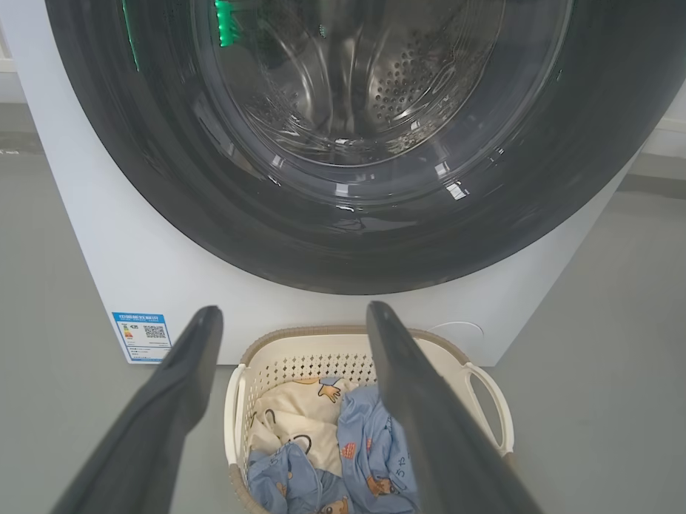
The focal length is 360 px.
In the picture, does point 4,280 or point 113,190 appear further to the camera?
point 4,280

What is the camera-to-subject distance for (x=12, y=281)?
0.63 metres

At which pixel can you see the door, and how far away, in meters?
[187, 183], 0.312 meters

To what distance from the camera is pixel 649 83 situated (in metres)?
0.29

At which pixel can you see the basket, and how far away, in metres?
(305,361), 0.503 metres

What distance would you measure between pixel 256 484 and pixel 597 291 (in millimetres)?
772

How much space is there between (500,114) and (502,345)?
367 mm

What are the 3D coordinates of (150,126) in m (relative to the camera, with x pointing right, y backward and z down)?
(-0.154, -0.277, -0.105)

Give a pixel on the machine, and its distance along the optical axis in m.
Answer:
(126,258), 0.399 m

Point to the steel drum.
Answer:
(394, 86)

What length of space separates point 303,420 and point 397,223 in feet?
0.84

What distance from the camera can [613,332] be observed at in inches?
28.57

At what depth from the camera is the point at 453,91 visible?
14.11 inches

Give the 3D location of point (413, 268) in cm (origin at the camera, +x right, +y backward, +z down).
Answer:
(7.2, -39.4, 1.1)

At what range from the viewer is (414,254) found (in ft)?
1.27

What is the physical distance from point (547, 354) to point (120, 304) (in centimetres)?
68.0

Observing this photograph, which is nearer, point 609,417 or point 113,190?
point 113,190

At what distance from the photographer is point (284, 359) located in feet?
1.61

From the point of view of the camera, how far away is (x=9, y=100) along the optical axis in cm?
97.8

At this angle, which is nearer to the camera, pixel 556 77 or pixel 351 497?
pixel 556 77

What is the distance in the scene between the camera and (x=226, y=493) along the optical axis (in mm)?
439
